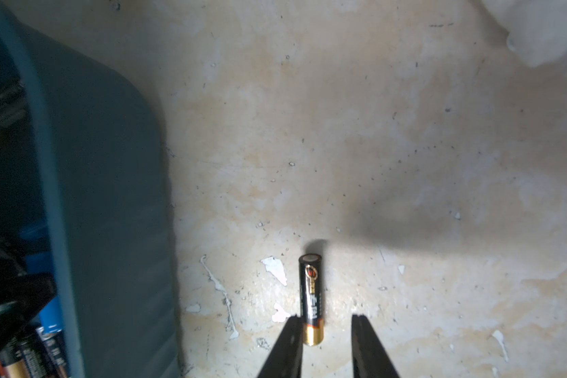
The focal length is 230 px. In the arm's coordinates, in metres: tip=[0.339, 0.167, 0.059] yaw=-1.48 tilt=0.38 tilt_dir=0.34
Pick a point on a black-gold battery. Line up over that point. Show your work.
Black-gold battery: pixel (311, 292)
Spot straight below the gripper: (331, 280)
Gap right in the image ≈ -0.011 m
Gap up in the image ≈ -0.002 m
Image right, in the arm's axes = (cos(yaw), sin(yaw)) = (cos(-1.48), sin(-1.48)) = (0.091, -0.996)
Image up, in the arm's axes = (-sin(yaw), cos(yaw)) = (0.996, 0.091)
Move = gap right × image right + gap up × image up = -0.011 × (0.091, -0.996) + (-0.002) × (0.996, 0.091) = (-0.003, 0.011) m
Target = tip + move = (0.339, 0.167) + (-0.003, 0.011) = (0.336, 0.178) m
Distance to move = √((-0.003)² + 0.011²) = 0.011 m
Lined up already (within 0.02 m)? 0.011 < 0.02, so yes
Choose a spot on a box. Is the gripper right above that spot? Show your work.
Box: pixel (108, 212)
Spot straight below the gripper: (331, 280)
Gap right in the image ≈ -0.091 m
Gap up in the image ≈ 0.045 m
Image right, in the arm's axes = (cos(yaw), sin(yaw)) = (cos(-1.48), sin(-1.48)) = (0.091, -0.996)
Image up, in the arm's axes = (-sin(yaw), cos(yaw)) = (0.996, 0.091)
Move = gap right × image right + gap up × image up = -0.091 × (0.091, -0.996) + 0.045 × (0.996, 0.091) = (0.037, 0.095) m
Target = tip + move = (0.339, 0.167) + (0.037, 0.095) = (0.376, 0.262) m
Distance to move = √(0.037² + 0.095²) = 0.102 m
Lined up (within 0.02 m)? 0.102 ≥ 0.02, so no
